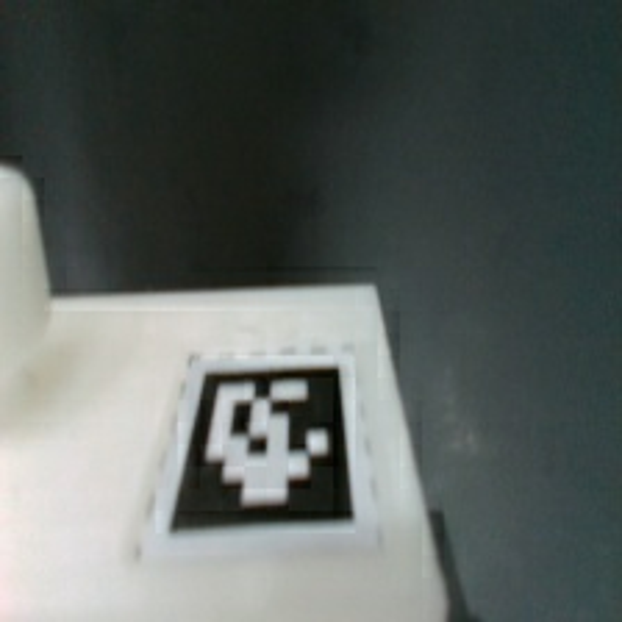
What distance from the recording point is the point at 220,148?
0.417ft

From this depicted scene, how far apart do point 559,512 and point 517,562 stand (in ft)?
0.058

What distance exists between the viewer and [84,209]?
5.17 inches

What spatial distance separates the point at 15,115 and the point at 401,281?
116 millimetres

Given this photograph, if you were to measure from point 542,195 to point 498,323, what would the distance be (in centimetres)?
2.5

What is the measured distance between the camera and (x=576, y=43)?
12.1 centimetres

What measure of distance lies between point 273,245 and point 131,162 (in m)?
0.043

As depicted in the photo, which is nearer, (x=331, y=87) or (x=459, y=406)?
(x=331, y=87)

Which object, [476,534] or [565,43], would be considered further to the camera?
[476,534]

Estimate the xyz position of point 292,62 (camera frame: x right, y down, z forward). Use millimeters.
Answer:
(-6, -38, 122)

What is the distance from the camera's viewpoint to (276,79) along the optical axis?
0.403ft

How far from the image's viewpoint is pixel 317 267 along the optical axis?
135mm

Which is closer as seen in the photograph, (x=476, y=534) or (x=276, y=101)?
(x=276, y=101)

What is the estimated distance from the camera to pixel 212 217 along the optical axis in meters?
0.132

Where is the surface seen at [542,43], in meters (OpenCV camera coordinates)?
(0.063, -0.041, 0.121)

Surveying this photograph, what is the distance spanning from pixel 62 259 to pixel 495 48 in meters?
0.132

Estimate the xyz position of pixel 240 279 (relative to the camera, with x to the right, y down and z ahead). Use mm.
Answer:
(-23, -5, 136)

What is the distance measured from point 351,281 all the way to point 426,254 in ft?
0.077

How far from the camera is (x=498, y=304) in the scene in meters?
0.138

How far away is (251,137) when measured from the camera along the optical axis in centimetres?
12.6

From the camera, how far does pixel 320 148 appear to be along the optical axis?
0.127 metres
